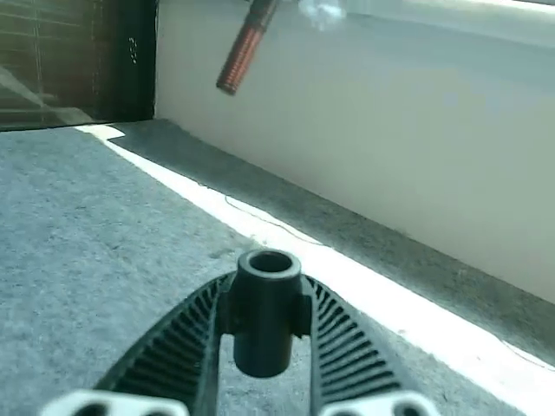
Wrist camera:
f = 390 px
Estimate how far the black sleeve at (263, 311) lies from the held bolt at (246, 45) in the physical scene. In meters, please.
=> 0.099
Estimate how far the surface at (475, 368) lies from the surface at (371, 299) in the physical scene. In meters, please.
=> 0.102
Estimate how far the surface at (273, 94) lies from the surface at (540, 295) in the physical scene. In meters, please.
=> 0.433
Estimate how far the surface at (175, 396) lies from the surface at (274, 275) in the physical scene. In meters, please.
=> 0.046
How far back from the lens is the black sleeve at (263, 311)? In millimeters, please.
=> 119
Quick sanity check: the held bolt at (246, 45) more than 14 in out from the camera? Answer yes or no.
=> No.
